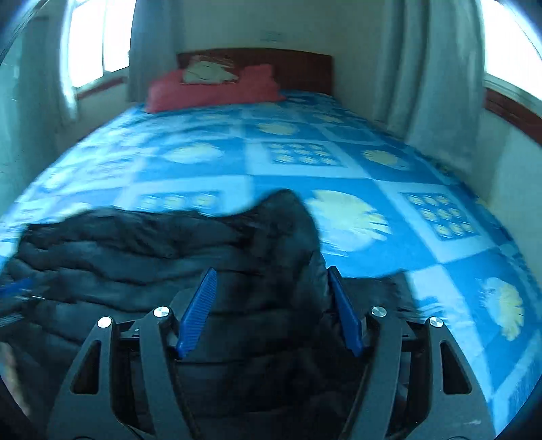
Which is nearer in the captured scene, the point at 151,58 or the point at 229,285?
the point at 229,285

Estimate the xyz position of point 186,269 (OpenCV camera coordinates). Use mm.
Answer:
(-76, 45, 172)

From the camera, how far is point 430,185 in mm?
388

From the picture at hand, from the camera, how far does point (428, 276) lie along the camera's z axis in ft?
0.667

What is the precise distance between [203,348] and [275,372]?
5.3 cm

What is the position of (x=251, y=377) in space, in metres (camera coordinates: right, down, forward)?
(-0.014, 0.108, 0.112)

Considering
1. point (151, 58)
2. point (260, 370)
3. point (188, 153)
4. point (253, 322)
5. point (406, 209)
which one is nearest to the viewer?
point (260, 370)

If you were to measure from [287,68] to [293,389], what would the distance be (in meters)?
1.606

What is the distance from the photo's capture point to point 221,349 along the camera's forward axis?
12.3 centimetres

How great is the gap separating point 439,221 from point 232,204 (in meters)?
0.362

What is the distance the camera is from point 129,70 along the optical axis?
3.066 feet

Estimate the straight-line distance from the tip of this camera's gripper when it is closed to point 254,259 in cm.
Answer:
5.2

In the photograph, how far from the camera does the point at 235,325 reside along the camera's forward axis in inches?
5.37

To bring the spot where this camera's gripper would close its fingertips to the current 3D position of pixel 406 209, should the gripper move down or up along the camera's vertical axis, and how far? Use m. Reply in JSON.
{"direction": "up", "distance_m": 0.053}

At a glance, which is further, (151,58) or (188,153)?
(151,58)

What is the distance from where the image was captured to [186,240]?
190 mm

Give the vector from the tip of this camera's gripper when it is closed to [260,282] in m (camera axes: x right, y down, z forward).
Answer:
(-0.010, 0.015, 0.034)

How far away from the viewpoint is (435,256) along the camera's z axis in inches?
8.96

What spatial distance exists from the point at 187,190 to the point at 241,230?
175 mm

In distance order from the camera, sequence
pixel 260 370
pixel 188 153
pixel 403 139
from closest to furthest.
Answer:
pixel 260 370, pixel 188 153, pixel 403 139

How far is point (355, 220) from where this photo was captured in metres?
0.281

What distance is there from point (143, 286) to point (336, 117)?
93.6 centimetres

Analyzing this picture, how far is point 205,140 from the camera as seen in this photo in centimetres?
50.0

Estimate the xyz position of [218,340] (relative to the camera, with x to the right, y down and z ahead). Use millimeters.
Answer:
(-38, 87, 127)

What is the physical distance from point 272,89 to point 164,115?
618 mm

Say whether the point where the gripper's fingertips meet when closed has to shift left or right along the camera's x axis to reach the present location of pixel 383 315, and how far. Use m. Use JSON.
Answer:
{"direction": "right", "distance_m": 0.042}

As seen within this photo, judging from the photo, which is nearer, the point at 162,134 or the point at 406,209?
the point at 406,209
